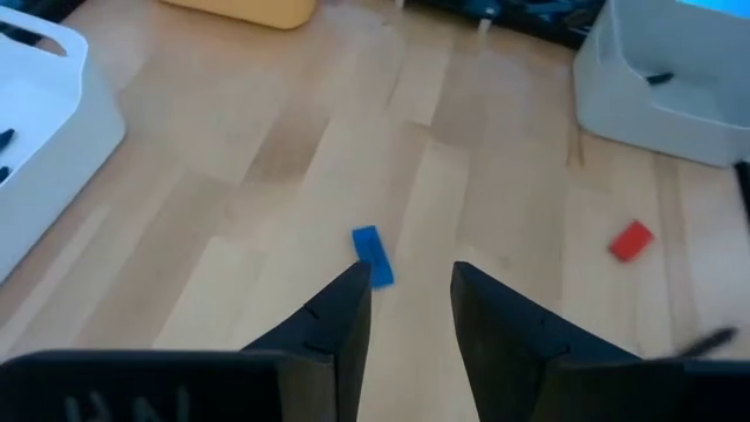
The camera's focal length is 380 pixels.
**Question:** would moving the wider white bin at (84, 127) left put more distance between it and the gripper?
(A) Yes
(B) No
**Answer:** A

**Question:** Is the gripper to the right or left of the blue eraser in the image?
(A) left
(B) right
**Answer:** B

